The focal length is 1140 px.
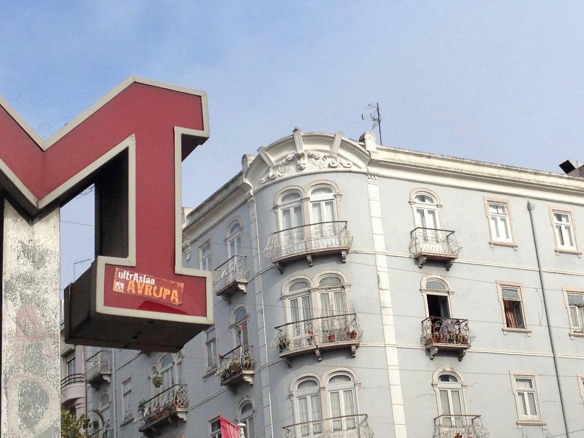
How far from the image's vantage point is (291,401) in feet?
132

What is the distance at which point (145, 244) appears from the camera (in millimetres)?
12625

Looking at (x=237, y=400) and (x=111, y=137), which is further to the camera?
(x=237, y=400)

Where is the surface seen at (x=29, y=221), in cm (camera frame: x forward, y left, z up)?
(1249, 278, -2)

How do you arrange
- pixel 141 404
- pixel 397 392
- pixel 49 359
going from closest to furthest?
pixel 49 359 < pixel 397 392 < pixel 141 404

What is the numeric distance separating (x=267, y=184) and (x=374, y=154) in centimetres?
418

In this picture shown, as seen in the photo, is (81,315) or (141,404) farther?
(141,404)

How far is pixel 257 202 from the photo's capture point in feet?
143

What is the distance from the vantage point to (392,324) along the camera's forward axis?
4103 centimetres

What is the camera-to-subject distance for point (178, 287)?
12.7 meters

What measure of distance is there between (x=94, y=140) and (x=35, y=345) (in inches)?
92.7

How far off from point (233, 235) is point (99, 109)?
31.9m

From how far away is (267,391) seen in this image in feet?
135

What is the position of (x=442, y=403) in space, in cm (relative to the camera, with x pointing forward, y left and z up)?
(4107, -543, -662)

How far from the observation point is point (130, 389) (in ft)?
169

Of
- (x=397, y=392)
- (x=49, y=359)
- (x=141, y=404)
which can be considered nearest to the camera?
(x=49, y=359)

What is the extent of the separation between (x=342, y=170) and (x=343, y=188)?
758 millimetres

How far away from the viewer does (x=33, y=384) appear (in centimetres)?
1194

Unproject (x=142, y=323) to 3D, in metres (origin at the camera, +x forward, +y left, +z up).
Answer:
(12.46, 1.59, -1.11)

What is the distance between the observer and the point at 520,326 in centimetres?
4361

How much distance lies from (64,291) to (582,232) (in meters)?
35.6

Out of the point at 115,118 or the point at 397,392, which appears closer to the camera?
the point at 115,118

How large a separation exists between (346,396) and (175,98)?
2757 cm
